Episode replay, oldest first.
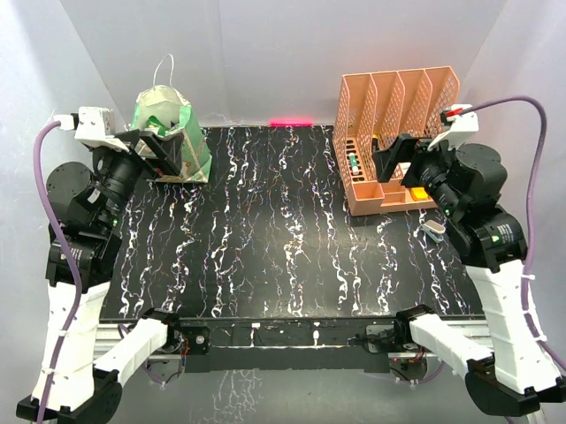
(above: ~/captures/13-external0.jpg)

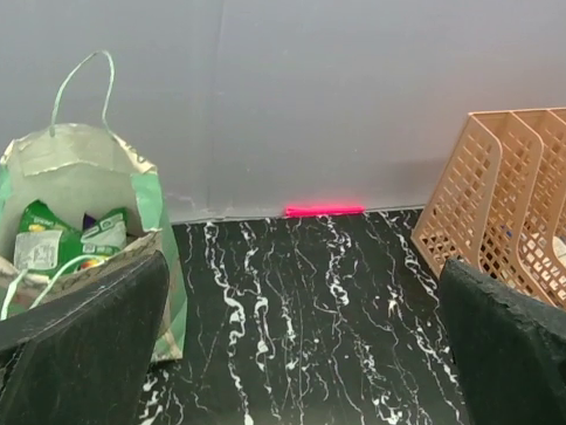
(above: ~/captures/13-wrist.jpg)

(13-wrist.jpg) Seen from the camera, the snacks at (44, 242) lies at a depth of 52.0 centimetres.
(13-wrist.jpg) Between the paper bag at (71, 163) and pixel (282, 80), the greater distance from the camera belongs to pixel (282, 80).
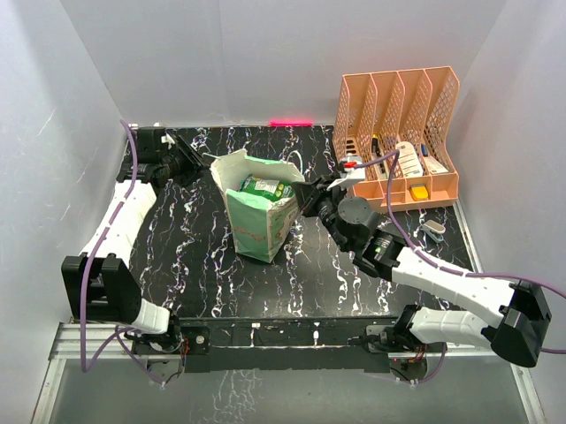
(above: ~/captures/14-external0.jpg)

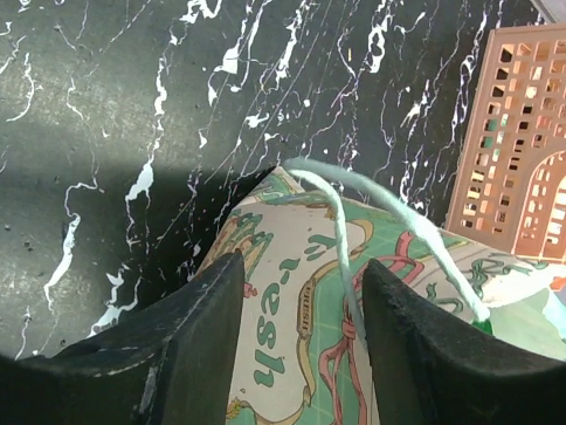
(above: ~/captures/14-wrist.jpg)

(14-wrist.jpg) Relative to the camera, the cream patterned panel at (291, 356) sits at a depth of 18.8 centimetres.
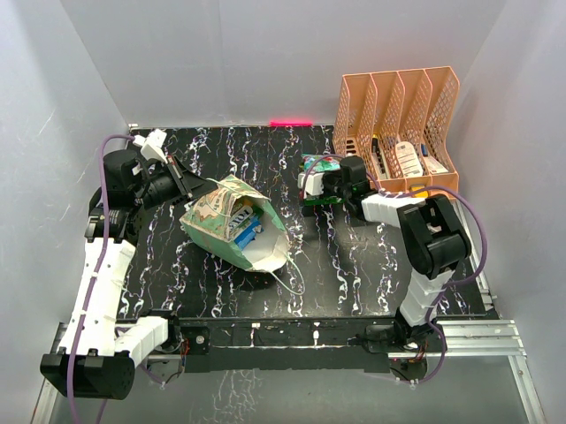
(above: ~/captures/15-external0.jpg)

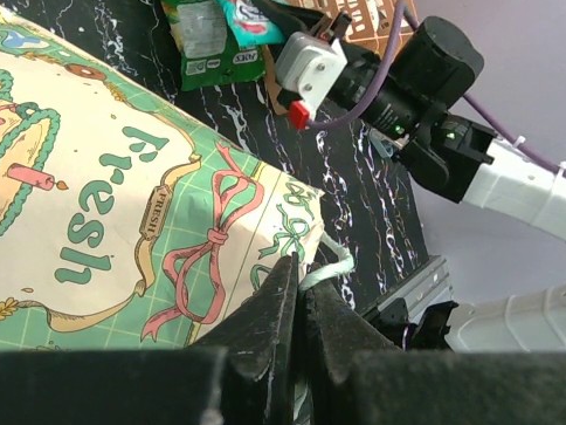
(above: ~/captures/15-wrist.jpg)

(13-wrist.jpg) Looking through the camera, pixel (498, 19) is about 69.7 centimetres away.
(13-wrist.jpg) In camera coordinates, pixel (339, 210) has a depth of 87.7 centimetres.
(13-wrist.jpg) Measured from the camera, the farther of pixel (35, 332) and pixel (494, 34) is pixel (494, 34).
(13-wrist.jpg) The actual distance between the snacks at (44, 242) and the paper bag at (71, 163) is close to 10.4 centimetres.
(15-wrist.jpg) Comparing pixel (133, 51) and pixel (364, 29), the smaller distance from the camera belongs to pixel (133, 51).
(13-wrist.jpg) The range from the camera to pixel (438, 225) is 77.2 centimetres.
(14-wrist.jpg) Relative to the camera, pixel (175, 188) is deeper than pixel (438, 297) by 18.5 centimetres.
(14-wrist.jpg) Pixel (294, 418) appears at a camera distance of 18.2 centimetres.
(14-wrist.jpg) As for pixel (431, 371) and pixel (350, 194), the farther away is pixel (350, 194).
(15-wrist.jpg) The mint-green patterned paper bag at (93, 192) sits 19.9 centimetres from the camera.
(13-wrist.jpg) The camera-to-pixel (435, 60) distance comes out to 72.2 centimetres.
